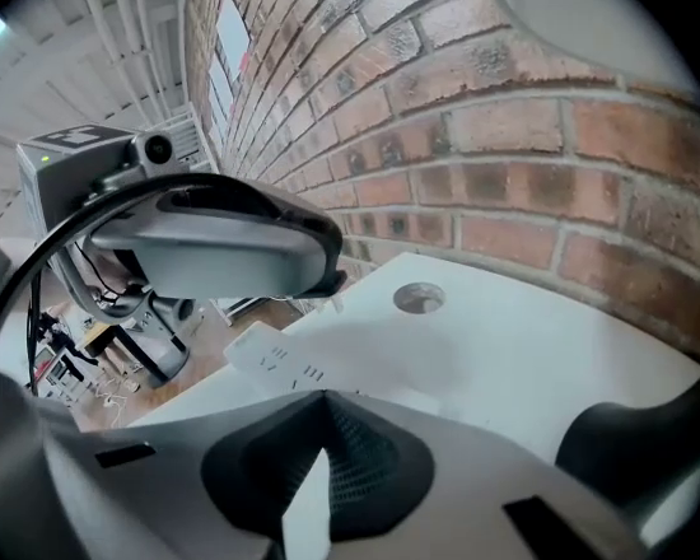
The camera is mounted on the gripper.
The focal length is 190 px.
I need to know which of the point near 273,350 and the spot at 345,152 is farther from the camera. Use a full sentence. Of the pair the point near 273,350 and the spot at 345,152, the one farther out is the spot at 345,152.
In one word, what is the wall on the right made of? Brick
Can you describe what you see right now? A wide-angle view shows grey and black robotic equipment around a white tabletop with a round hole in it, next to a brick wall, with a cluttered room in the background.
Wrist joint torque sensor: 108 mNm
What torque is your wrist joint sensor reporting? 108 mNm
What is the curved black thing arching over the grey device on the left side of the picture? A black cable
